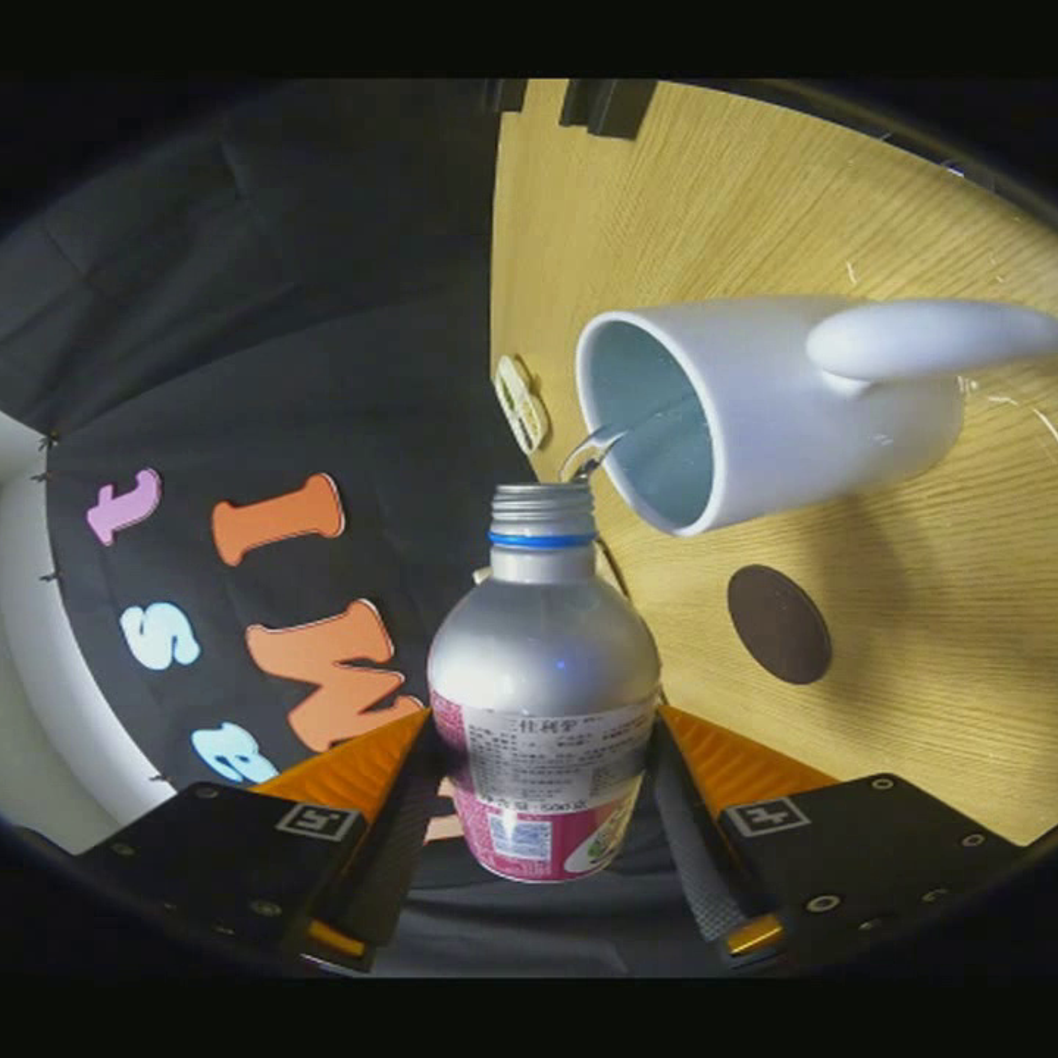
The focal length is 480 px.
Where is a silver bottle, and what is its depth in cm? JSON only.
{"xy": [538, 660], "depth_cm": 10.6}
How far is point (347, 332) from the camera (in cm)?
89.7
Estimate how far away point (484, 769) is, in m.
0.112
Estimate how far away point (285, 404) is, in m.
0.913
